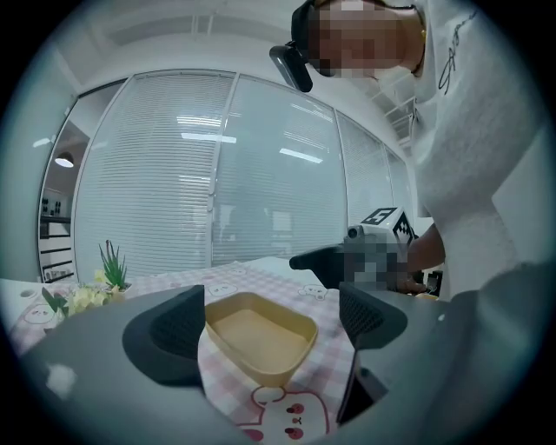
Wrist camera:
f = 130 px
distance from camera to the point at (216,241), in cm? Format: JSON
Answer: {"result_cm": 71.3}
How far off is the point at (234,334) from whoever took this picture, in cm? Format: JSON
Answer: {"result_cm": 16.8}
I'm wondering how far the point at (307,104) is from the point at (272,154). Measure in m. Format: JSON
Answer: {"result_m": 0.809}
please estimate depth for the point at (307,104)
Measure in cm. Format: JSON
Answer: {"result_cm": 104.4}
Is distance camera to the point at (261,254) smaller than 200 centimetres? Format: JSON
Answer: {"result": true}
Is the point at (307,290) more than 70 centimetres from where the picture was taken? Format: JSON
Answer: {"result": false}
